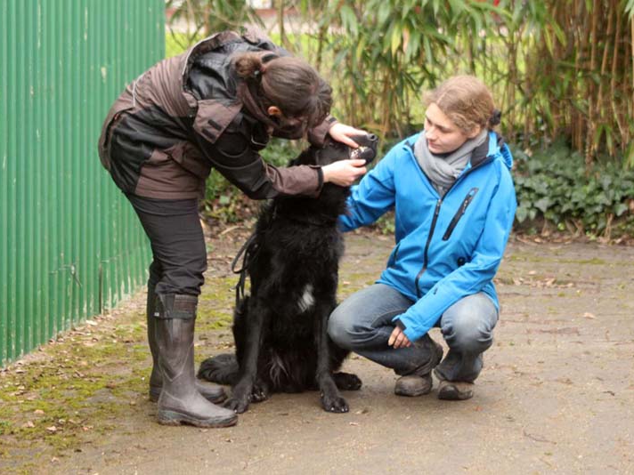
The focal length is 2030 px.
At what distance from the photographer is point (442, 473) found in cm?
681

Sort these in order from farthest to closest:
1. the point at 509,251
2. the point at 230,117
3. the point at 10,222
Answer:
the point at 509,251 → the point at 10,222 → the point at 230,117

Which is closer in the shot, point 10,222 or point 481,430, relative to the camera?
point 481,430

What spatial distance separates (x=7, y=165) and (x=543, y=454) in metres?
3.17

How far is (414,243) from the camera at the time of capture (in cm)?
842

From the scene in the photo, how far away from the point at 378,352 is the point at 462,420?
69cm

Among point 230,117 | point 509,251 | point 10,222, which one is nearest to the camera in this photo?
point 230,117

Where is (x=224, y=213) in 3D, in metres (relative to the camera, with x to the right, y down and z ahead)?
(-0.78, -0.21, 17.17)

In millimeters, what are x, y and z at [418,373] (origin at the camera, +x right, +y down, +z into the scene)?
(429, 577, 8646)

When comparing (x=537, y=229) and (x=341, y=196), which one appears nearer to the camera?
(x=341, y=196)

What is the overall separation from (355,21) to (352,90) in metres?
2.25

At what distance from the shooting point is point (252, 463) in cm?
700

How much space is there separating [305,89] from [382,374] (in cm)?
264

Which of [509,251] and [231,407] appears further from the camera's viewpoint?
[509,251]

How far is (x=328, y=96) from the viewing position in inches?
303

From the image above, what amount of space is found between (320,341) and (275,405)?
0.32m

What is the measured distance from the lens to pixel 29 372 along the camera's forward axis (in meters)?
9.31

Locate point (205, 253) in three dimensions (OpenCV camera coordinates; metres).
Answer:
(-0.44, 0.06, 8.09)

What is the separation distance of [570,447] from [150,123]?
1959 millimetres

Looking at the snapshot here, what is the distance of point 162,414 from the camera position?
7.88m

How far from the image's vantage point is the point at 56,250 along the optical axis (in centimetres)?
1033

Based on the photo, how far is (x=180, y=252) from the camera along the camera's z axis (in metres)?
7.79

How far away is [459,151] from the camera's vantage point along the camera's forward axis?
8.36m
